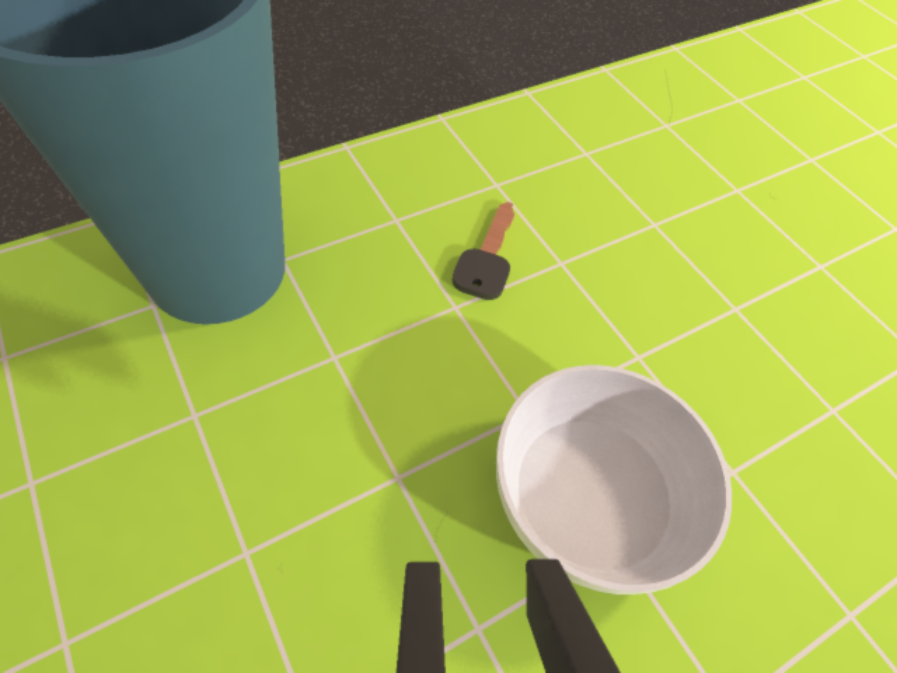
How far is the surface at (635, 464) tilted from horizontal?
about 0 deg
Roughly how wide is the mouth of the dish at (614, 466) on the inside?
about 6.5 cm
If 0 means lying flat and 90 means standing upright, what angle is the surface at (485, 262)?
about 0 deg
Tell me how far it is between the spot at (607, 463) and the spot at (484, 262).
about 9.1 cm
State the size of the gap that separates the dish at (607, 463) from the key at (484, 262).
about 5.0 cm
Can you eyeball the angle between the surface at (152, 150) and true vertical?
about 6 deg
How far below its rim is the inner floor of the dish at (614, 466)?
about 2.1 cm
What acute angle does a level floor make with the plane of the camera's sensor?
about 33 deg
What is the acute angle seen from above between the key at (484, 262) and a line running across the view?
about 71 deg
